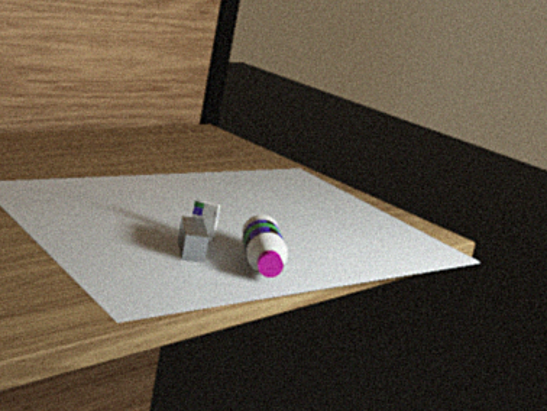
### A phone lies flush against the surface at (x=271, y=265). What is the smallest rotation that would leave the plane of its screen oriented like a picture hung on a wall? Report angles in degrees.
0

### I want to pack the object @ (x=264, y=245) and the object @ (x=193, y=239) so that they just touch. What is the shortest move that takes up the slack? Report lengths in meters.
0.05

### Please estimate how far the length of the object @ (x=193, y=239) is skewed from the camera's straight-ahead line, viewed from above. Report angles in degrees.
15

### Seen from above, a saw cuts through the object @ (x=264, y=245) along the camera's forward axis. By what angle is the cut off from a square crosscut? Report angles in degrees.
82

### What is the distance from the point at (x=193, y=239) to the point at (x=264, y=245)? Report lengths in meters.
0.08

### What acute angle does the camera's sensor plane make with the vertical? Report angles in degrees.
18

